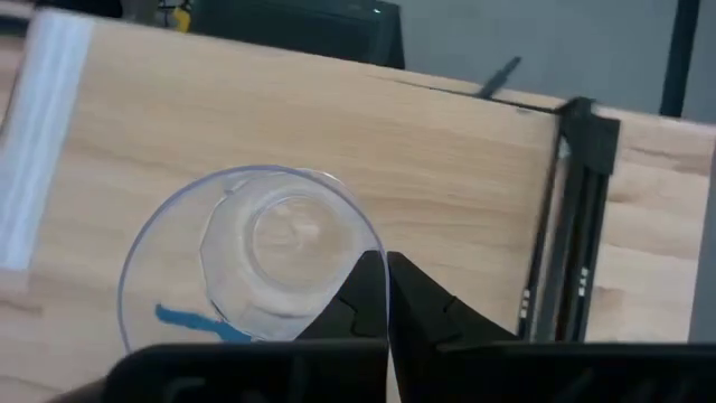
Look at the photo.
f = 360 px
Can you tell how far the shelf boards located at (449, 146) is from the camera? No need to be exact. -> ~0.26 meters.
Can you tell how far the surface at (101, 232) is from the camera? No need to be exact. -> ~0.27 meters.
Can you tell how far the surface at (640, 105) is from the camera? No need to be exact. -> ~1.20 meters.
Can you tell how far the surface at (180, 176) is from the camera? No need to be exact. -> ~0.27 meters.
Can you tell how far the surface at (367, 144) is from the camera? No need to be exact. -> ~0.26 meters.
Can you tell how far the surface at (563, 69) is from the camera? No need to be exact. -> ~1.22 meters.
